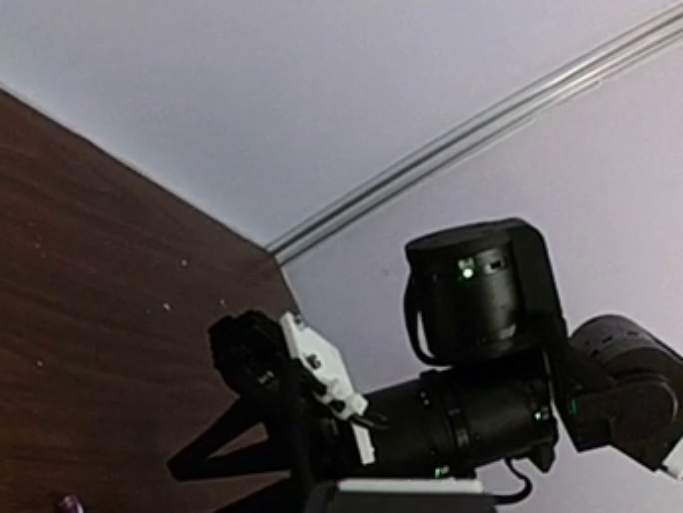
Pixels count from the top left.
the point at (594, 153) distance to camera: 32.9 inches.
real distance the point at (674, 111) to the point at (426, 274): 26.5 inches.
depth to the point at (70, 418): 13.2 inches.
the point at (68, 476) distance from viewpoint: 12.0 inches.
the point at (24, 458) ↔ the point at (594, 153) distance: 30.4 inches.
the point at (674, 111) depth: 32.0 inches.
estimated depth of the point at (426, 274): 12.6 inches.
